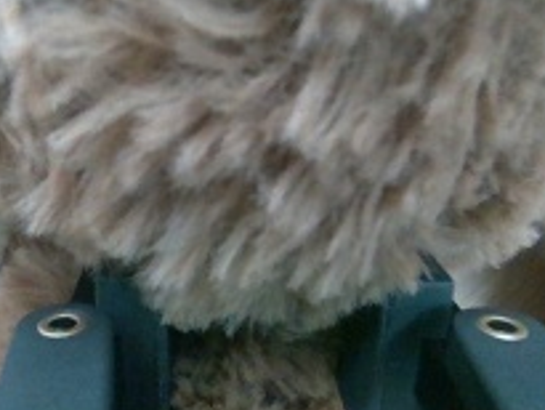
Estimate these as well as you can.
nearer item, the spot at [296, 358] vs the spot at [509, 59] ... The spot at [509, 59]
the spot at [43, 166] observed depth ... 6.7 centimeters
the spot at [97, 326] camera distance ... 7.4 centimeters
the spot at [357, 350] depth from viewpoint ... 8.9 centimeters
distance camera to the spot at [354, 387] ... 9.0 centimeters
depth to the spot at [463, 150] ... 7.0 centimeters
